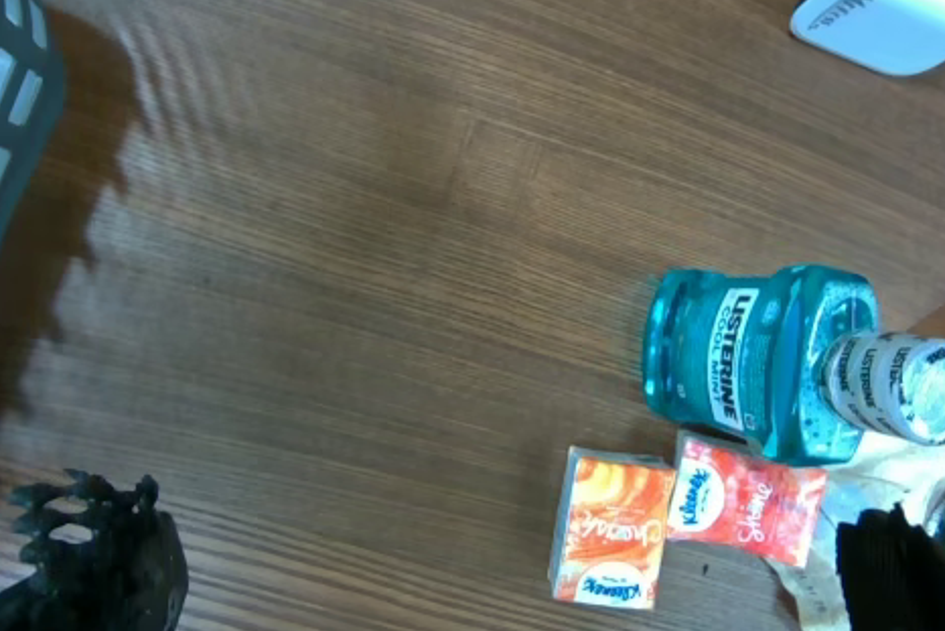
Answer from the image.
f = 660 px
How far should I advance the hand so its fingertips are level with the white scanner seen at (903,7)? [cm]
Looks like 28.2 centimetres.
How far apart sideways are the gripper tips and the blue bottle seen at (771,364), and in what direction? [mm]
Best guess: 92 millimetres right.
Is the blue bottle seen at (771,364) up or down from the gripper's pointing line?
You'd move down.
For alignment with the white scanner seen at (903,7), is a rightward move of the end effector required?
yes
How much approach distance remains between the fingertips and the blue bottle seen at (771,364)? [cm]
I'd say 13.4 centimetres.
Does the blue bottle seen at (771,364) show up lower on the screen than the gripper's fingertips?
No.
